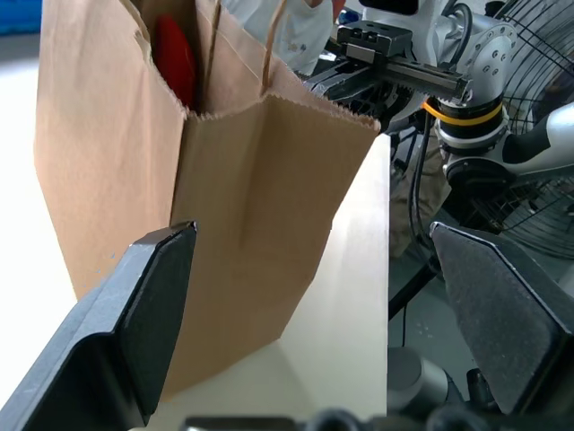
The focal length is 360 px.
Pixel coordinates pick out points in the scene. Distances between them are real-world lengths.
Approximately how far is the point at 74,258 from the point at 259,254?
0.389ft

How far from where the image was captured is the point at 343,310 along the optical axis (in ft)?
0.897

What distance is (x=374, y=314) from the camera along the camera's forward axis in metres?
0.281

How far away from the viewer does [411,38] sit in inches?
8.66

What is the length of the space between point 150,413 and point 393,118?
8.97 inches

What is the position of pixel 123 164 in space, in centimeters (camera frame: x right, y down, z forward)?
(-6.3, -2.0, 13.7)

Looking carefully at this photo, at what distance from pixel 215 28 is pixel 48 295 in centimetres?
17.0

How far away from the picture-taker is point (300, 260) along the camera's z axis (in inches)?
6.88

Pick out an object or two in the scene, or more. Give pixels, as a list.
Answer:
- red chili toy (175, 58)

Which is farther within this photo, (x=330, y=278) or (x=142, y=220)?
(x=330, y=278)

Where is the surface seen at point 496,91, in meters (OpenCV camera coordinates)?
(0.191, -0.115, 0.318)

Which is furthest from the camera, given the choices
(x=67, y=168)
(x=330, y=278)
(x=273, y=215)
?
(x=330, y=278)

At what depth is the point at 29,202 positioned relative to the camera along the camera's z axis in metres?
0.232

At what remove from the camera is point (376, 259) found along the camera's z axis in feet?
1.100

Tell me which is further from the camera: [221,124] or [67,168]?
[67,168]

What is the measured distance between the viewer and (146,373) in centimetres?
6.8

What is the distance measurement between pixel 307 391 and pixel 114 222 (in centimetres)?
14.6

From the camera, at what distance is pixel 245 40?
14.7cm
